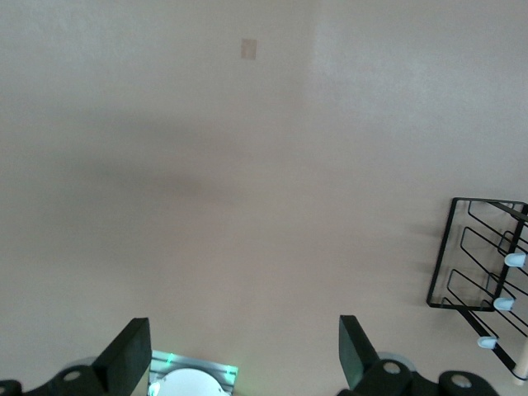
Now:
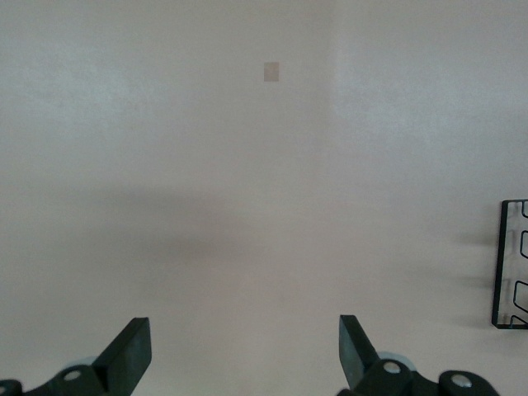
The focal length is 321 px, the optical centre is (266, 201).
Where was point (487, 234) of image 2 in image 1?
[434, 226]
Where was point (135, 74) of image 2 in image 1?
[109, 36]
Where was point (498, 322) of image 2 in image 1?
[432, 301]
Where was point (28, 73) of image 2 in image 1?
out of view
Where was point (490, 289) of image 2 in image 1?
[429, 274]
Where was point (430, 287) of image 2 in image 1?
[377, 267]
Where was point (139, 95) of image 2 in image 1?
[112, 58]
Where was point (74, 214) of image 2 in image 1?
[47, 172]
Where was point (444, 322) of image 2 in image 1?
[385, 297]
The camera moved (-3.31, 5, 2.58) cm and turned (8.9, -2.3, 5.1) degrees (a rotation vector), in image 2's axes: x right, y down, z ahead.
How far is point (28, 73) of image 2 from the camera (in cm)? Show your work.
In image 1: out of view, so can't triangulate
Depth ≈ 53.6 cm
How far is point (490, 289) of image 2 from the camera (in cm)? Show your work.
In image 1: (429, 274)
Lens distortion: small
Without the rotation = (429, 274) rotated by (-8.9, 2.3, -5.1) degrees = (462, 314)
Parallax in x = 462 - 490 = -28 px
Pixels from centre = 462 - 266 = 196 px
Depth = (focal length * move right - pixels from centre * move ahead) / parallax = (321 * (-3.31) - 196 * 2.58) / (-28) = (-1062.51 - 505.68) / (-28) = -1568.19 / (-28) = 56.0 cm
